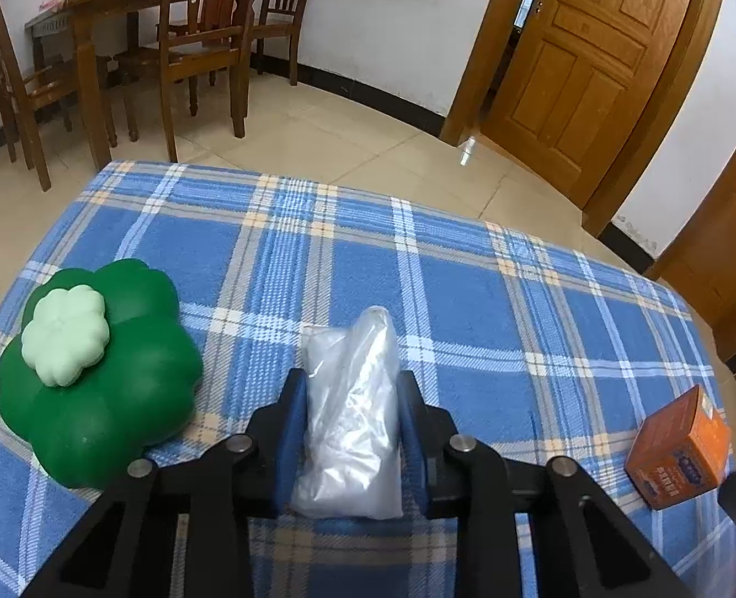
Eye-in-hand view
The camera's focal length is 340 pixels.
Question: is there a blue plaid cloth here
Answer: Yes

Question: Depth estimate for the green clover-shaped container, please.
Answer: 0.083 metres

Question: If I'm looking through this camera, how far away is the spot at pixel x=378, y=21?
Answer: 1.335 metres

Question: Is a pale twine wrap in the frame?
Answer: No

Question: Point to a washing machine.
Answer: I don't see the washing machine anywhere in the frame.

